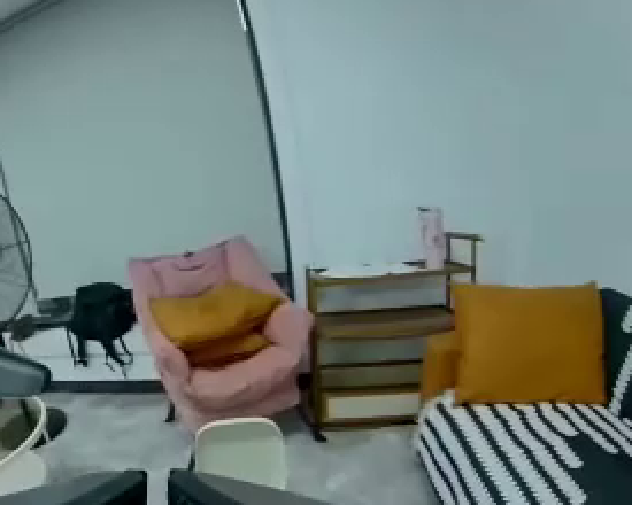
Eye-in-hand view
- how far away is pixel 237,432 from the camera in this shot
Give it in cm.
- 62.7 cm
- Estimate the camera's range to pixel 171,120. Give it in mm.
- 1741 mm
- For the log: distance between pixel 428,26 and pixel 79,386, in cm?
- 272.3 cm
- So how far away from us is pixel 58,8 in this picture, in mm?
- 1530 mm
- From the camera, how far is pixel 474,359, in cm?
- 105.0 cm
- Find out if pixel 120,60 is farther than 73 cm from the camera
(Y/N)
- Y
